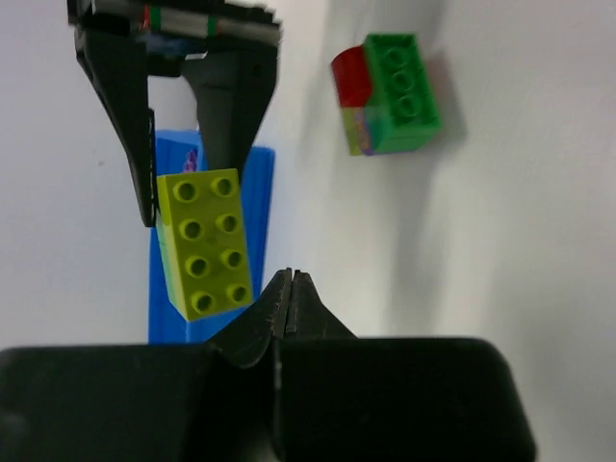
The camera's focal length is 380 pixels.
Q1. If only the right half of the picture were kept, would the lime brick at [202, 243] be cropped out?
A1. yes

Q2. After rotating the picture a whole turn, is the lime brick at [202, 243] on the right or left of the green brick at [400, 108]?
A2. left

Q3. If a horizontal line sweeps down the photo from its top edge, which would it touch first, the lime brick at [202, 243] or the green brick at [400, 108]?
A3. the green brick

